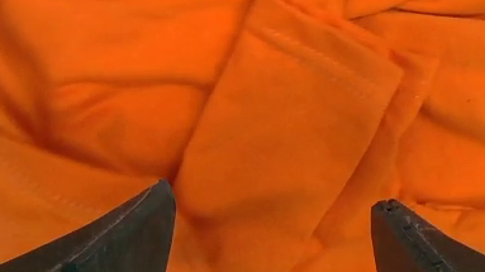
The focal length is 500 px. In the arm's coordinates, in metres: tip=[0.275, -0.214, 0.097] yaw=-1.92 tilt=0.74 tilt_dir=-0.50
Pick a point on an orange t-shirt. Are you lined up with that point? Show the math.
Orange t-shirt: at (300, 29)
Spot straight below the gripper: (253, 172)
Offset right in the picture ≈ 0.019 m
Offset up in the picture ≈ 0.058 m
Picture right, in the arm's axes = (cos(yaw), sin(yaw)) = (cos(-1.92), sin(-1.92)) = (-0.342, -0.940)
Picture up, in the arm's axes = (-sin(yaw), cos(yaw)) = (0.940, -0.342)
Move = offset right × picture right + offset up × picture up = 0.019 × (-0.342, -0.940) + 0.058 × (0.940, -0.342) = (0.048, -0.038) m
Goal = tip + move = (0.275, -0.214) + (0.048, -0.038) = (0.323, -0.252) m
Distance to move = √(0.048² + (-0.038)²) = 0.061 m
Lined up (within 0.02 m)? 0.061 ≥ 0.02, so no
